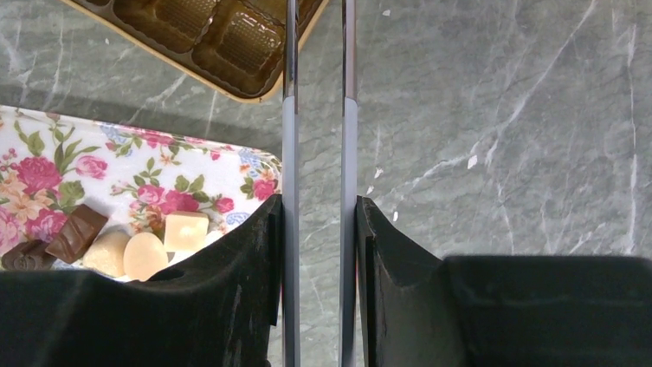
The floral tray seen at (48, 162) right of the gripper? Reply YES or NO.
NO.
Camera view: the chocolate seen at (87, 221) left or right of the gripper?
left
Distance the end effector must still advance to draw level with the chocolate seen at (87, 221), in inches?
2
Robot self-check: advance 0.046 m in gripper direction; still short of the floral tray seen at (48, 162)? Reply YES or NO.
YES.
